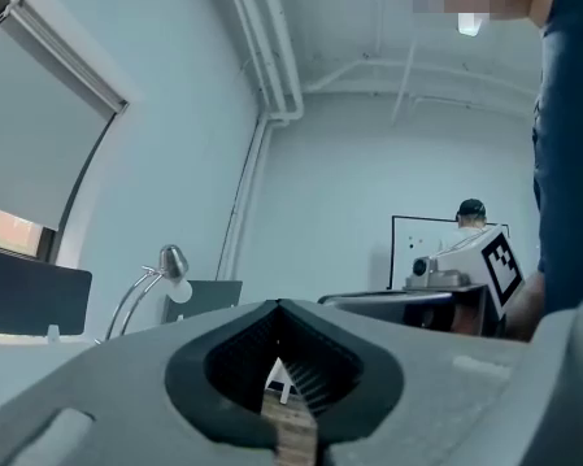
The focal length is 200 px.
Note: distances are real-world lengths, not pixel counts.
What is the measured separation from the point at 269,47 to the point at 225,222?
148.0 cm

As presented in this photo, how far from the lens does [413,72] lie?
5.165 ft

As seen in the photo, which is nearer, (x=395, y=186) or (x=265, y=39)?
(x=265, y=39)

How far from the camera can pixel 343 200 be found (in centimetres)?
182.9

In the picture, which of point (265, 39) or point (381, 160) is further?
point (381, 160)

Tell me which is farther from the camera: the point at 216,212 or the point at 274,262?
the point at 274,262

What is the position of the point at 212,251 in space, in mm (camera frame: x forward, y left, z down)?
(1383, 579, 143)

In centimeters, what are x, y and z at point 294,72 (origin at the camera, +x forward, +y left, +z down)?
(136.4, -3.6, -139.2)

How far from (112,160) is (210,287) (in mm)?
910

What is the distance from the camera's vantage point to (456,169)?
1.738m

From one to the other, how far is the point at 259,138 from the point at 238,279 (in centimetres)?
135.8

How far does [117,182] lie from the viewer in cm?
61.8

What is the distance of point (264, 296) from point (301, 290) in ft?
1.099

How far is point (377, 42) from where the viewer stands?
4.608 ft

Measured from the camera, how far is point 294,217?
1.843m

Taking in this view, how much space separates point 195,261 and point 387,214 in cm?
166.4

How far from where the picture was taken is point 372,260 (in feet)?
5.531

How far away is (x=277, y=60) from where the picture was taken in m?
1.408

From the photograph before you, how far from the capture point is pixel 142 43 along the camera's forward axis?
0.501 m

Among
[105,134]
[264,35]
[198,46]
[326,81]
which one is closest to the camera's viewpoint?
[105,134]

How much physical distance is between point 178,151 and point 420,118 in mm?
2610

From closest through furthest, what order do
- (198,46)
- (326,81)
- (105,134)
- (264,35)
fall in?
(105,134), (198,46), (264,35), (326,81)

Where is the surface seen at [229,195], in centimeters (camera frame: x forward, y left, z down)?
(151.7, 50.6, -30.0)
